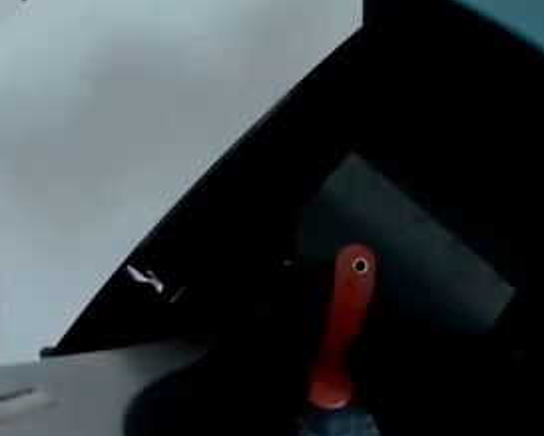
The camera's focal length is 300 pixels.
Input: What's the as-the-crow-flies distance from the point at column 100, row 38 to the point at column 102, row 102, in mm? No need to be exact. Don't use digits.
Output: Seventy-two millimetres.
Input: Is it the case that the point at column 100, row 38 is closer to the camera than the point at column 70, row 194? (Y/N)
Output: N.
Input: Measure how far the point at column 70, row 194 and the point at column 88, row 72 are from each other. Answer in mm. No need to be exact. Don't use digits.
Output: Ninety-four millimetres.
